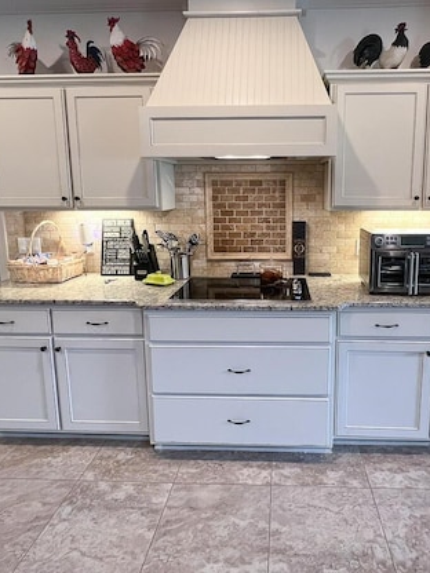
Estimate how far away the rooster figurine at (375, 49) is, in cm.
229.5
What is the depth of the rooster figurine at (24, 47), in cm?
235.4
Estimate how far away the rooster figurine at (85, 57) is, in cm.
236.7
